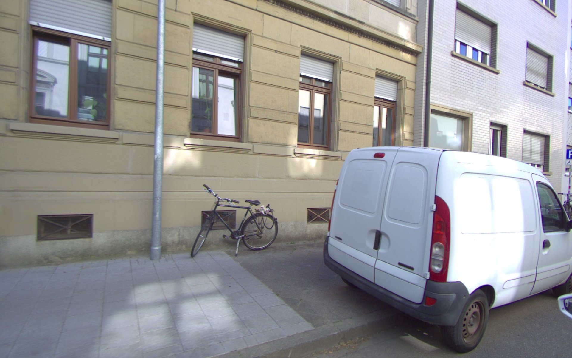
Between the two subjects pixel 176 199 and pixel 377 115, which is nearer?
pixel 176 199

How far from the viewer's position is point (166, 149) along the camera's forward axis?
16.4 feet

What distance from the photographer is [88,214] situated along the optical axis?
14.1ft

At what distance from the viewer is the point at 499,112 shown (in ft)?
33.3

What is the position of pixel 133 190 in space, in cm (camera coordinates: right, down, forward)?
(-251, 14, 475)

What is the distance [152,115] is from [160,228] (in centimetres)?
181

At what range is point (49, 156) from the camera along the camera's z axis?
4193mm

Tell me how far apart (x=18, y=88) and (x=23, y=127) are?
534mm

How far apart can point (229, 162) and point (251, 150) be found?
1.62 ft

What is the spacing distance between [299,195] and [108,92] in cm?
384

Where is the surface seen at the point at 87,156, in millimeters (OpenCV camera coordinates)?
(-3044, -364, 4439)

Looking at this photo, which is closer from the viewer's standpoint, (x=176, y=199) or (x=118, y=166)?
(x=118, y=166)

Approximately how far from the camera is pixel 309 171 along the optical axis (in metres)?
6.47

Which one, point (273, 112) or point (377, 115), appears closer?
point (273, 112)

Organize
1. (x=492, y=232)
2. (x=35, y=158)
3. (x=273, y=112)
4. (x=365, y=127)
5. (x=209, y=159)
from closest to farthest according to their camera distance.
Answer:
(x=492, y=232), (x=35, y=158), (x=209, y=159), (x=273, y=112), (x=365, y=127)

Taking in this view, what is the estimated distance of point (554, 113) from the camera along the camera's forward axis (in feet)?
41.1

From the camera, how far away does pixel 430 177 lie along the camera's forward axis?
250 centimetres

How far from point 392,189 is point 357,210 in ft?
1.57

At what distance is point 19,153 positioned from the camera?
4.03 metres

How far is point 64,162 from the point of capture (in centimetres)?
428

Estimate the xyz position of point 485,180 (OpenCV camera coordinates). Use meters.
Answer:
(1.82, -0.01, 2.70)

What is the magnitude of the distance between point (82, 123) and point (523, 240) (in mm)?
6018

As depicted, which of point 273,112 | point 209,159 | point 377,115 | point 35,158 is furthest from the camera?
point 377,115
